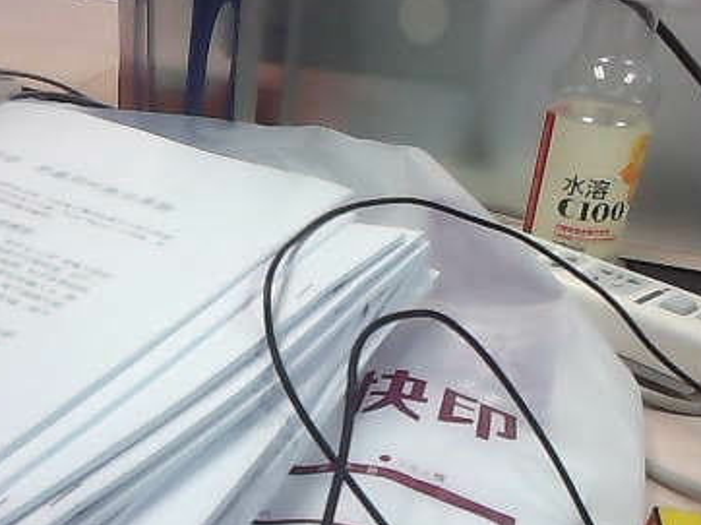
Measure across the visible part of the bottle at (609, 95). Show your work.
Real size ≈ 5.3 cm
Edge pixels: (564, 85), (653, 106)
Size in the image = √((653 − 564)² + (106 − 85)²) = 91 px
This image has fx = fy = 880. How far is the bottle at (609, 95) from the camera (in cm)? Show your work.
Distance from the camera = focal length × real size ÷ size in the image = 880 × 5.3 ÷ 91 = 51.3 cm
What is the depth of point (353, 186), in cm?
46.5
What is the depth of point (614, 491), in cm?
35.6
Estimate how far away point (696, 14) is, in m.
0.576
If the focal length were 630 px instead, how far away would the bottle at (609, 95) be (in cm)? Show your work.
Distance from the camera = focal length × real size ÷ size in the image = 630 × 5.3 ÷ 91 = 36.7 cm
